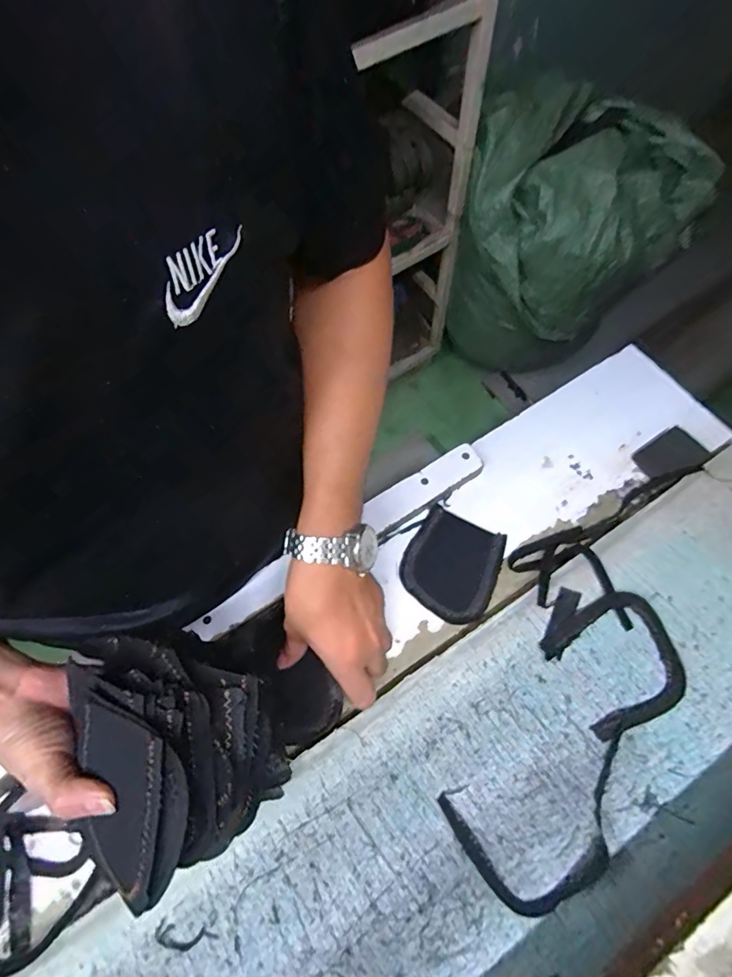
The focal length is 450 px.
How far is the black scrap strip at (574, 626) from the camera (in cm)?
39.8
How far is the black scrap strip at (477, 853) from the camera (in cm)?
35.2
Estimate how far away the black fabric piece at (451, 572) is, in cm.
47.0
